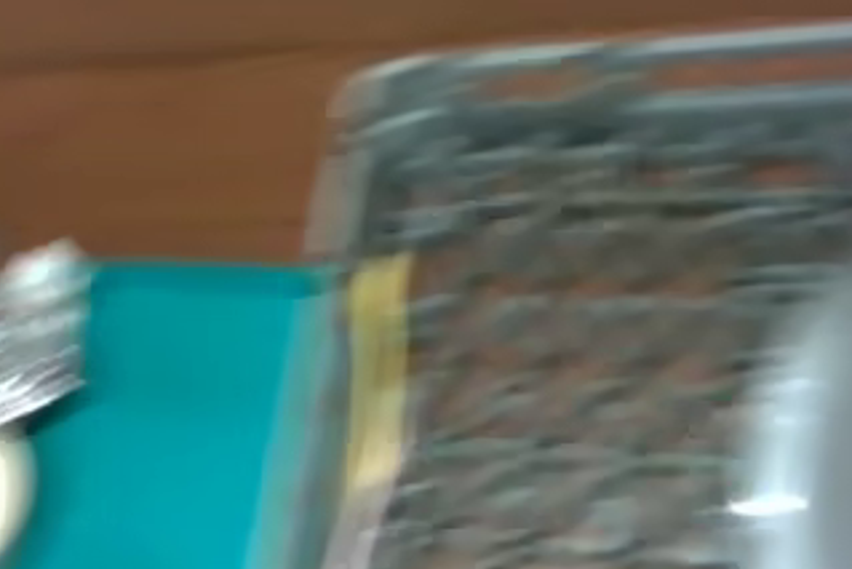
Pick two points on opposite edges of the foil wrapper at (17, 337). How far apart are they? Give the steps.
Physical size ≈ 12.1 cm
Edge pixels: (10, 424), (24, 256)
Size in the image = √((24 − 10)² + (424 − 256)²) = 169 px
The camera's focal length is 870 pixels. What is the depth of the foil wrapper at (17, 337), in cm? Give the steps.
Distance from the camera = focal length × physical size ÷ size in the image = 870 × 12.1 ÷ 169 = 62.3 cm
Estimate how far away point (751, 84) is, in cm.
49.4
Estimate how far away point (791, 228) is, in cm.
49.4
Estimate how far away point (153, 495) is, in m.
0.566
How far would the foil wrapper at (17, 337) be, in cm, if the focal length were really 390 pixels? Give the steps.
Distance from the camera = focal length × physical size ÷ size in the image = 390 × 12.1 ÷ 169 = 27.9 cm
